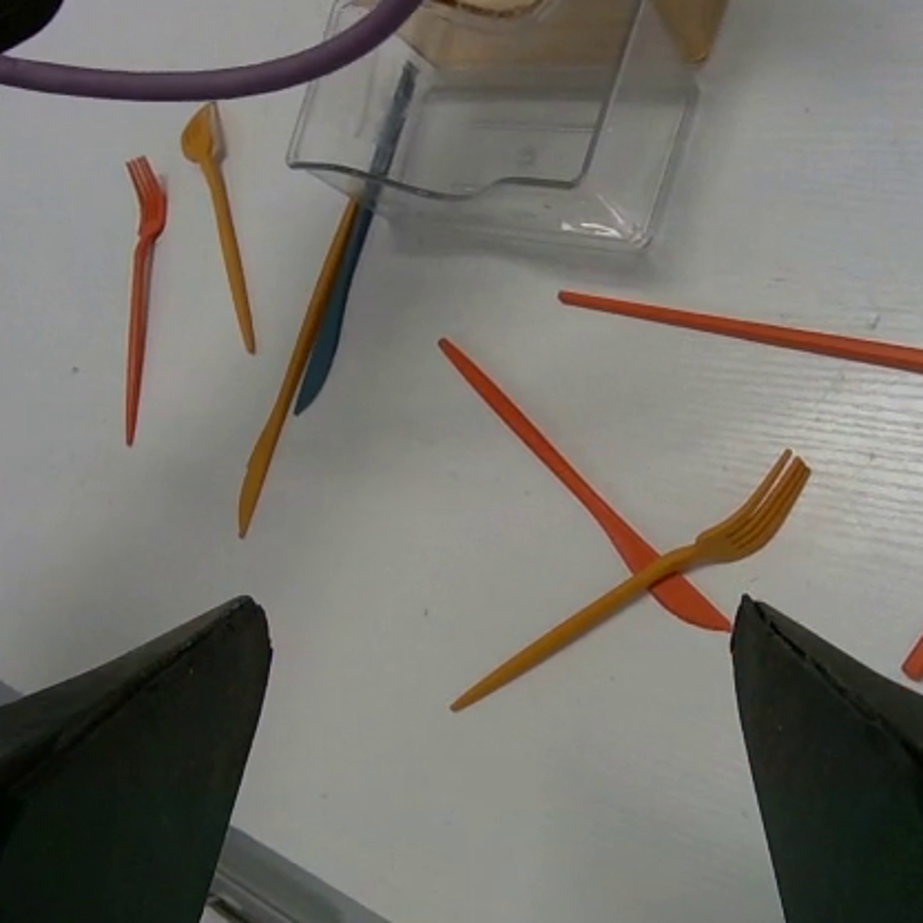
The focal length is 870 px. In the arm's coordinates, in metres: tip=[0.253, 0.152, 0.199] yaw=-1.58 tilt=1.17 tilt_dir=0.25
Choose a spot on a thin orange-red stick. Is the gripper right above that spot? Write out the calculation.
Thin orange-red stick: at (921, 658)
Going straight down, the gripper lands at: (788, 664)
Offset right in the picture: about 0.045 m
Offset up in the picture: about 0.000 m
Picture right, in the arm's axes = (cos(yaw), sin(yaw)) = (cos(-1.58), sin(-1.58)) = (-0.009, -1.000)
Picture up, in the arm's axes = (-sin(yaw), cos(yaw)) = (1.000, -0.009)
Move = offset right * picture right + offset up * picture up = 0.045 * (-0.009, -1.000) + 0.000 * (1.000, -0.009) = (0.000, -0.045) m
New position = tip + move = (0.253, 0.152) + (0.000, -0.045) = (0.253, 0.107) m
Length of the move = sqrt(0.000^2 + (-0.045)^2) = 0.045 m
Lined up (within 0.02 m)? 0.045 >= 0.02, so no
